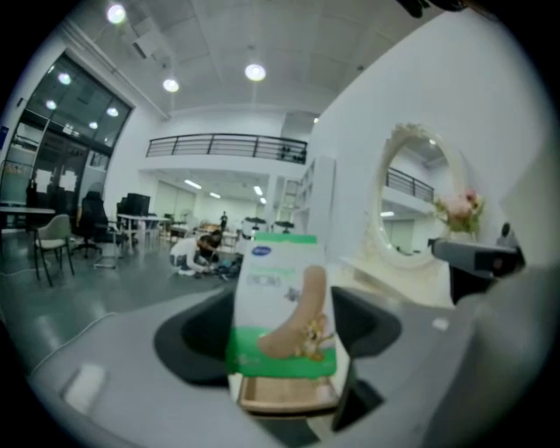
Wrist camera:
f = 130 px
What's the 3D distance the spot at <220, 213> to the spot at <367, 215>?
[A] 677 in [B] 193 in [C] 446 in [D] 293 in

[D] 293 in

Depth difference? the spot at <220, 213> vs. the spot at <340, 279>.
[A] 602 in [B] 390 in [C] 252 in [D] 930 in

[C] 252 in

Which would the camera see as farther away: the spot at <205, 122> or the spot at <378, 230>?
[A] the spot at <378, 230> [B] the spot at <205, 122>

[B] the spot at <205, 122>

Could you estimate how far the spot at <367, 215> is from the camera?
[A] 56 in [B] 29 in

[B] 29 in

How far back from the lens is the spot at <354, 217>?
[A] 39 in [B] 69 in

[A] 39 in

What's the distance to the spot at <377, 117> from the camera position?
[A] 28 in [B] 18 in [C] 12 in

[A] 28 in

